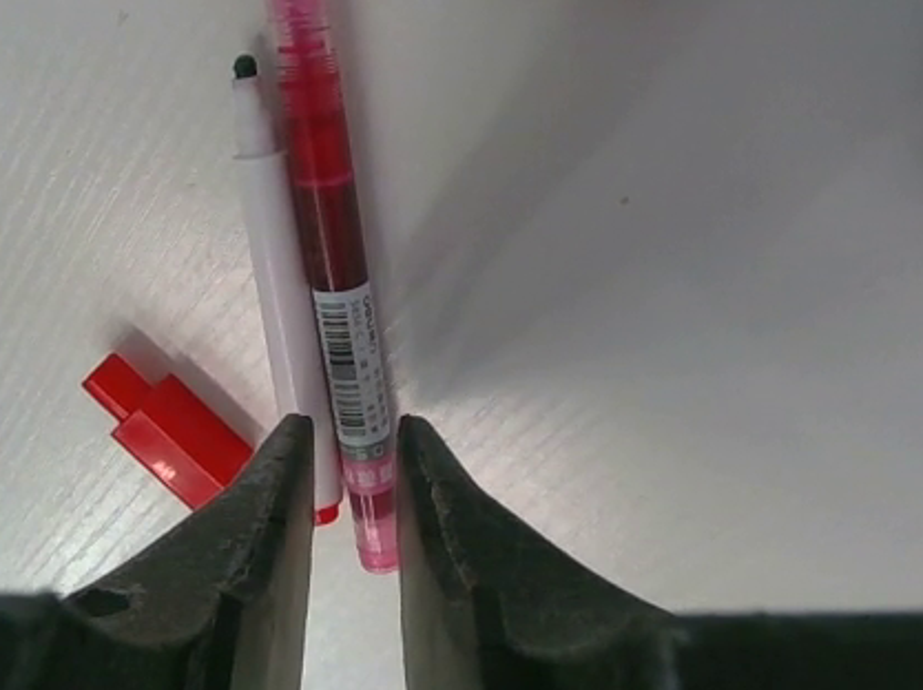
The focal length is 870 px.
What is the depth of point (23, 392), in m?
0.175
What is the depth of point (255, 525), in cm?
9.5
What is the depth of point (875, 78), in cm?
12.2
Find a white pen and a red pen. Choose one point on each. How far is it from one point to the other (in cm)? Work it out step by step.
White pen: at (284, 295), depth ≈ 14.9 cm
Red pen: at (308, 78), depth ≈ 13.3 cm
Offset across the image ≈ 3.3 cm
Depth offset = 14.9 - 13.3 = 1.6 cm
Distance = sqrt(offset across the image^2 + depth offset^2) = sqrt(3.3^2 + 1.6^2) = 3.7 cm
